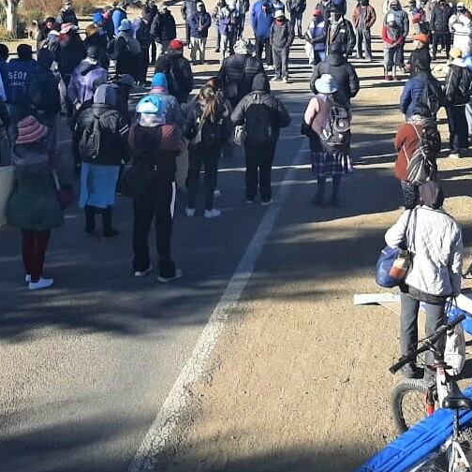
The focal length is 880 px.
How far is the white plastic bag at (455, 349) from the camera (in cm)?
543.8
